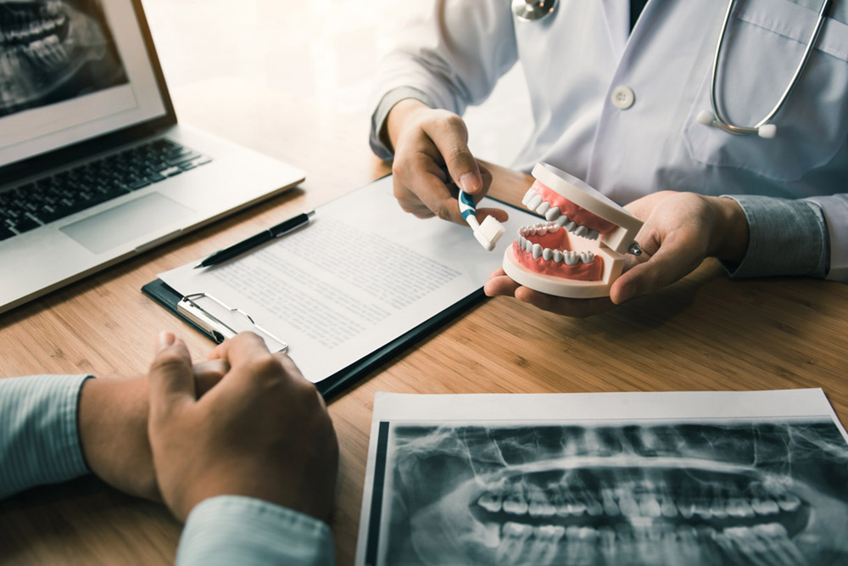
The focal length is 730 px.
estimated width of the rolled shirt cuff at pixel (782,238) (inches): 2.3
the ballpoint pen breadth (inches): 0.4
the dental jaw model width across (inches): 3.3
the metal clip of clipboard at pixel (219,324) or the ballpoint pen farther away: ballpoint pen
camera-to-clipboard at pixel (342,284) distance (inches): 21.3
